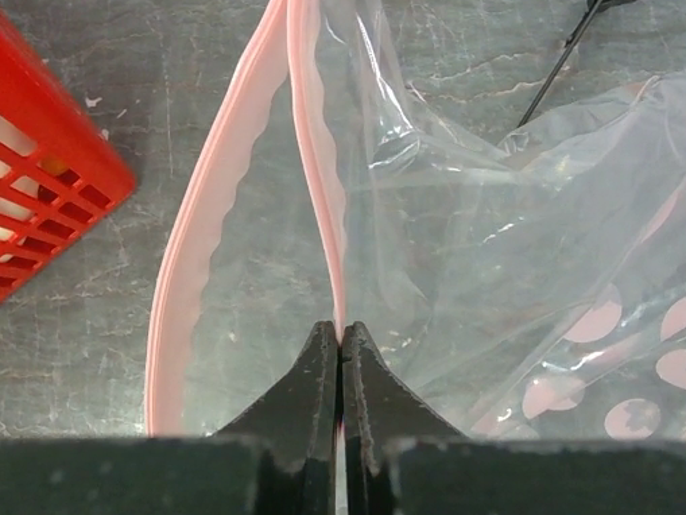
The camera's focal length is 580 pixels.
Operator: Tell me the distance between the camera and the surface at <666, 12>. Use centimetres. Number only.
Robot: 37.8
Operator: Tell me the distance between the camera and the surface at <99, 123>. Use centimetres. Number only.
Robot: 38.5
Operator: Tell me the distance between the camera and the surface at <61, 197>. Use centimetres. Number only.
Robot: 30.2
Operator: Tell me the distance between the camera and the surface at <329, 428>. Use centimetres. Number only.
Robot: 8.2
Operator: Tell me the distance between the camera and the surface at <178, 475>. Use centimetres. Number only.
Robot: 3.3
Operator: Tell me the distance between the camera and the surface at <216, 299>. Use centimetres. Number only.
Robot: 36.1
Operator: how far is it the surface at <373, 432> to the surface at <99, 123>
Use centimetres. Number only.
Robot: 36.5
